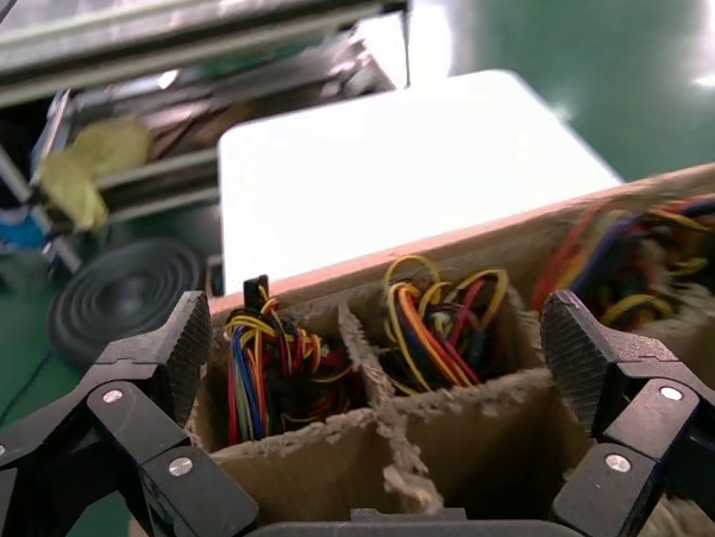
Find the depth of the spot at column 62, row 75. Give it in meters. 1.154
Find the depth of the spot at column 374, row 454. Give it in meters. 0.267
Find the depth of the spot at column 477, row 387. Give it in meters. 0.264
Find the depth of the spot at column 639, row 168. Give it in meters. 1.702
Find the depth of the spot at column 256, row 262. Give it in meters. 0.724
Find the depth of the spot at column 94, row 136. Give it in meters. 1.459
